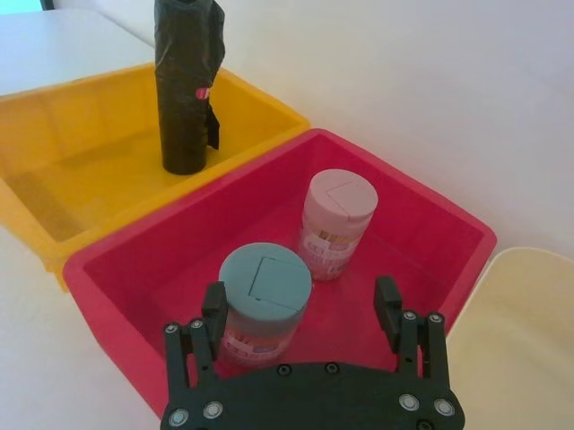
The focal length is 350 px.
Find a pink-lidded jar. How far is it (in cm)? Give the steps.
Pixel: (337, 220)
Edge pixels: (302, 212), (362, 236)
Size in the image = sqrt((362 - 302)^2 + (236 - 212)^2) = 65 px
True size ≈ 4.5 cm
Depth = focal length * true size / size in the image = 350 * 4.5 / 65 = 24.2 cm
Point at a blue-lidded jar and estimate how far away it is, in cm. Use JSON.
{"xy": [265, 284], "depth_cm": 18.4}
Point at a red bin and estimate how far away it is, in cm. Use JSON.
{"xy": [421, 224], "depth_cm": 29.4}
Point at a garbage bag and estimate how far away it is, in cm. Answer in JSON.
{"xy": [185, 89], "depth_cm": 28.5}
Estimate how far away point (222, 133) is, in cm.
39.7
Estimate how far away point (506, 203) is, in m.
0.32
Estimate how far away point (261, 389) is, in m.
0.11
